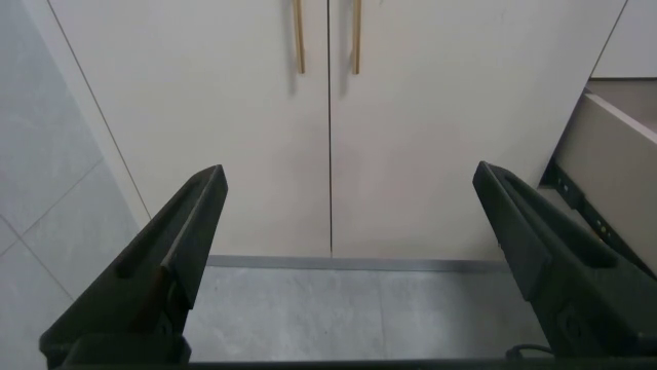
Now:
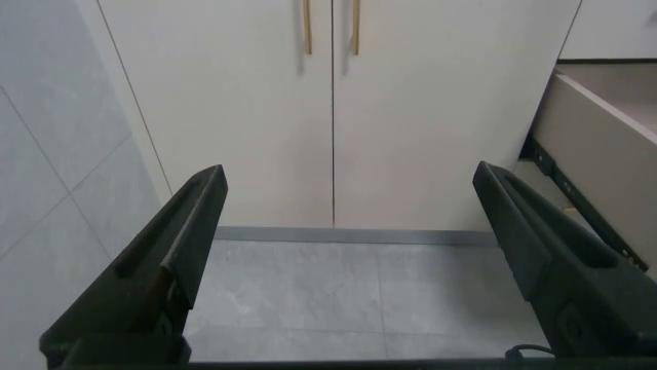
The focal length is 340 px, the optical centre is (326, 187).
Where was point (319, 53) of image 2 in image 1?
[314, 71]
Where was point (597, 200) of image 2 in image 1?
[642, 246]
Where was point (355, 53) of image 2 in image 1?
[356, 72]
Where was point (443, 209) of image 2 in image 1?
[453, 238]
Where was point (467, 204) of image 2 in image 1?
[479, 232]
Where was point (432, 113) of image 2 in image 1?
[443, 137]
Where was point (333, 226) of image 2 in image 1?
[330, 255]
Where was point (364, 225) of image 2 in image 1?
[365, 255]
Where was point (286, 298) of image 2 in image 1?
[280, 335]
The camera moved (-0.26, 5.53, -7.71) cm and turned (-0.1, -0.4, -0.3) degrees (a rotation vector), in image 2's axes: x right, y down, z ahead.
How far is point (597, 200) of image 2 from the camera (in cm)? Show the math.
Match in image 1: (642, 246)
Lens distortion: small
Corrected for the turn = (642, 246) rotated by (0.1, 0.4, 0.3) degrees = (646, 247)
Parallax in x = 646 - 597 = 49 px
Pixels from centre = 646 - 326 = 320 px
Depth = (focal length × move right - pixels from centre × move ahead) / parallax = (340 × (-0.26) - 320 × (-7.71)) / 49 = (-88.4 - (-2467.2)) / 49 = 2378.8 / 49 = 48.5 cm
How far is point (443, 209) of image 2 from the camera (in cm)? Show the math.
Match in image 1: (453, 238)
Lens distortion: small
Corrected for the turn = (453, 238) rotated by (0.1, 0.4, 0.3) degrees = (455, 238)
Parallax in y = 238 - 209 = 29 px
Pixels from centre = 238 - 187 = 51 px
Depth = (focal length × move down - pixels from centre × move ahead) / parallax = (340 × 5.53 - 51 × (-7.71)) / 29 = (1880.2 - (-393.21)) / 29 = 2273.41 / 29 = 78.4 cm
